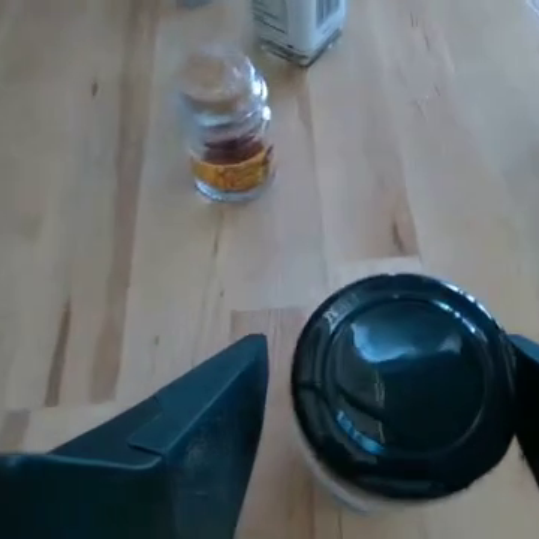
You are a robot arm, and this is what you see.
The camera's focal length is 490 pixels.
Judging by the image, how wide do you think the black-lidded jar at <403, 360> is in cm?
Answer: 4.1 cm.
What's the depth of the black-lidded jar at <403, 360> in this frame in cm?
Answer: 8.9 cm.
